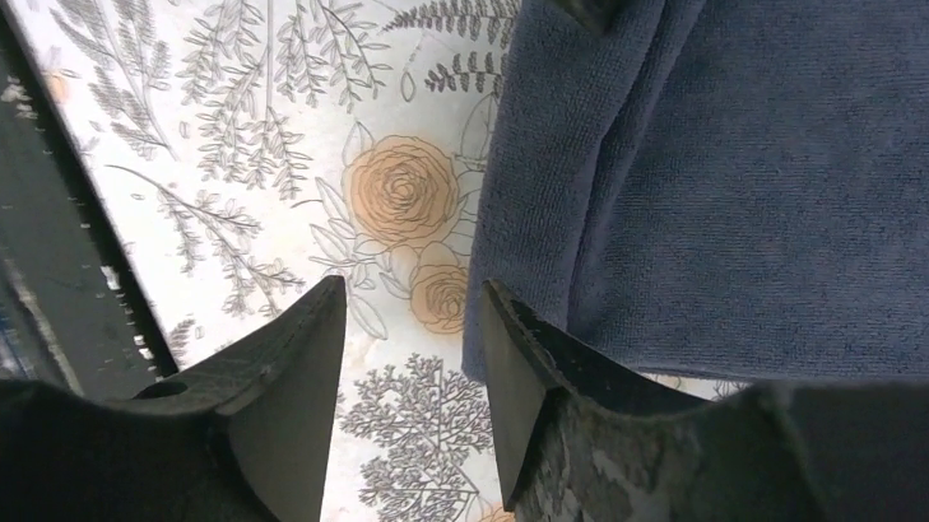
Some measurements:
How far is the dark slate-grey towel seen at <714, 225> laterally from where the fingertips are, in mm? Right 93 mm.
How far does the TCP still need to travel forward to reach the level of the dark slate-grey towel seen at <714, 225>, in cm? About 2.5 cm.
